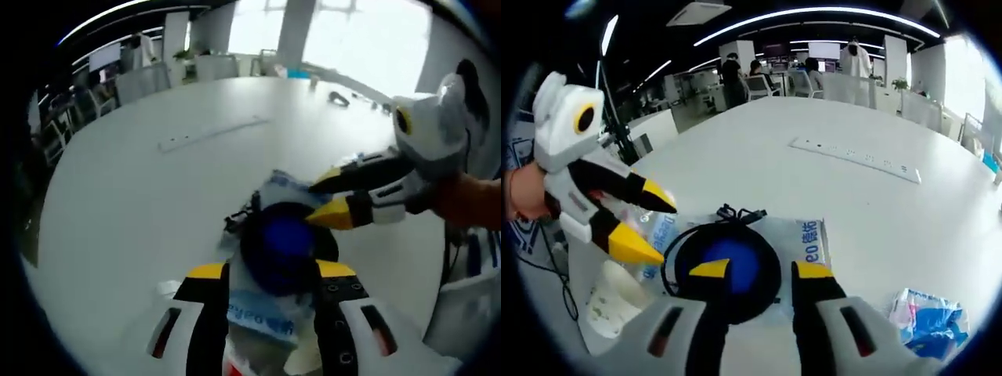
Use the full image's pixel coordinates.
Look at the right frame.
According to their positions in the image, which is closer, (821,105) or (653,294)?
(653,294)

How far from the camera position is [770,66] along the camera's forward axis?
2.83 meters

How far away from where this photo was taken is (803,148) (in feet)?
1.09

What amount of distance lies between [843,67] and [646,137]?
270.4 cm

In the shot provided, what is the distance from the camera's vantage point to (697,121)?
3559 millimetres

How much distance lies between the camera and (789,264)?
144 millimetres

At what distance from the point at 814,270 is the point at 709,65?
604.9 cm

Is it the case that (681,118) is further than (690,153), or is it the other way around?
(681,118)

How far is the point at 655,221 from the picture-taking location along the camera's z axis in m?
0.18

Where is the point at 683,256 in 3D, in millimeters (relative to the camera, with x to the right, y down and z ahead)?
(-83, 72, 156)

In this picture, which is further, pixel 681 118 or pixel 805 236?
pixel 681 118

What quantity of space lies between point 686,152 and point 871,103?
1.30 m

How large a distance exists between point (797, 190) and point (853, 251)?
0.12m

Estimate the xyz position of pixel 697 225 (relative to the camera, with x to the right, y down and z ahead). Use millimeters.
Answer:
(-74, 43, 185)

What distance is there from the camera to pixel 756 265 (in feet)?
0.47

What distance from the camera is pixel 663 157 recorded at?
1.385 ft

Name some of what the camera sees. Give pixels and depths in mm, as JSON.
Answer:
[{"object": "wipes pack", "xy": [803, 235], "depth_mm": 162}]

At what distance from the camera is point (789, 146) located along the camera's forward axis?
0.34 metres
